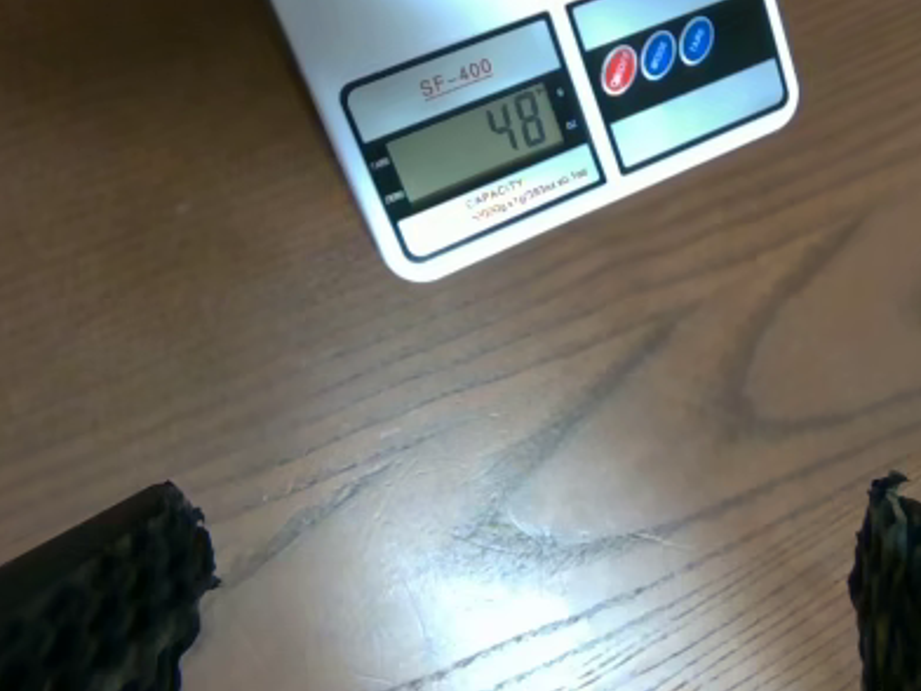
gripper advance needed to reach the scale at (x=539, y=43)	17 cm
Gripper-view vertical move to the scale	up
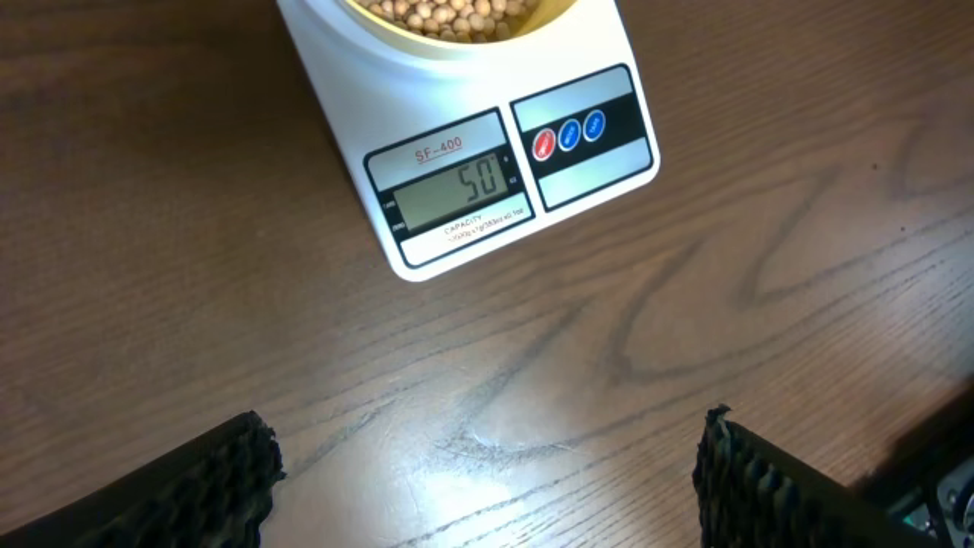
gripper advance needed to reach the scale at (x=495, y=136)	16 cm
Gripper-view vertical move to the scale	up
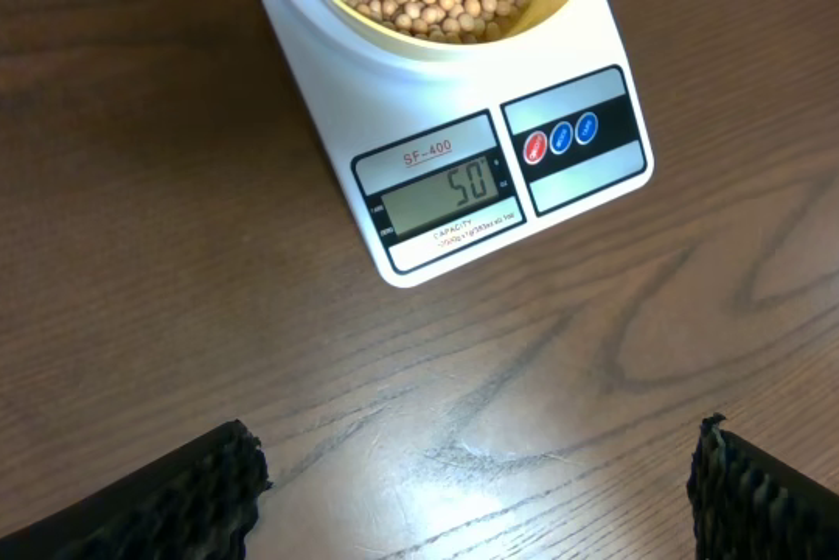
gripper advance needed to reach the scale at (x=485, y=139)	16 cm
Gripper-view vertical move to the scale	up
